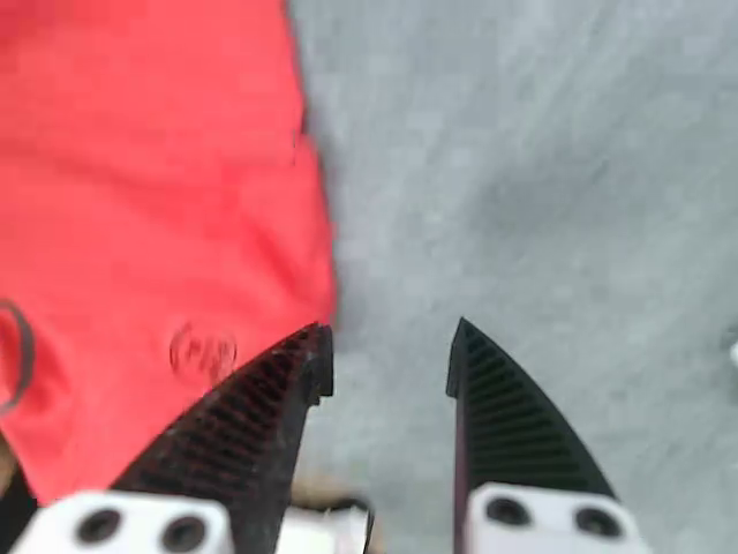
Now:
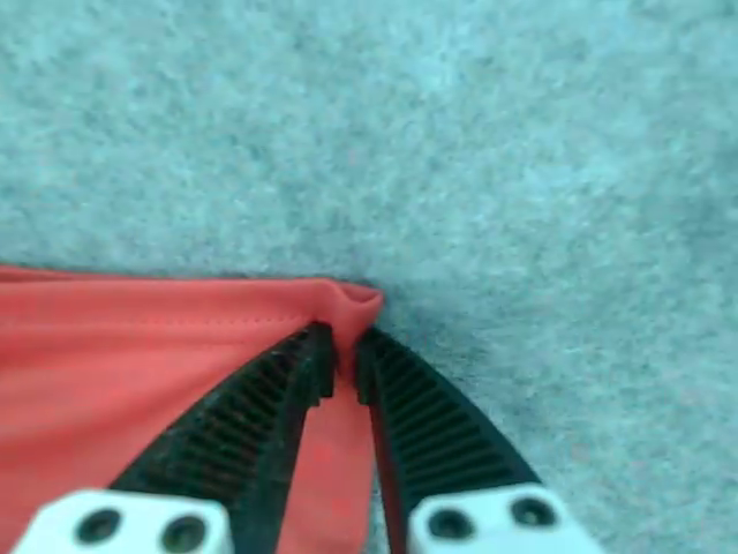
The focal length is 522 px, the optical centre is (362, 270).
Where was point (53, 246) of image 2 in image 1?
out of view
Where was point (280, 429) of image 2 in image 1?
on the gripper
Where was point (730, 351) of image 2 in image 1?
out of view
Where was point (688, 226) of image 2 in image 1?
out of view
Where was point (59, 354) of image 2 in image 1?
out of view
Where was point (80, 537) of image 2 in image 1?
on the gripper
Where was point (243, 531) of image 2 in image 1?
on the gripper
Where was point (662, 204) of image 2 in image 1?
out of view
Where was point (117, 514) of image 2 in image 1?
on the gripper
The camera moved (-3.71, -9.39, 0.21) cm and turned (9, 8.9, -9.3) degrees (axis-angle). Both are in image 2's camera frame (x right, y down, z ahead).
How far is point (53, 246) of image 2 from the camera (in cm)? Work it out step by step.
Same point in image 1: out of view, so can't triangulate
Depth by eye ~ 11.6 cm
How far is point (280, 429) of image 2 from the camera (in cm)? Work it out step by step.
Same point in image 1: it moves with the camera, so can't triangulate
Depth by eye ~ 9.7 cm
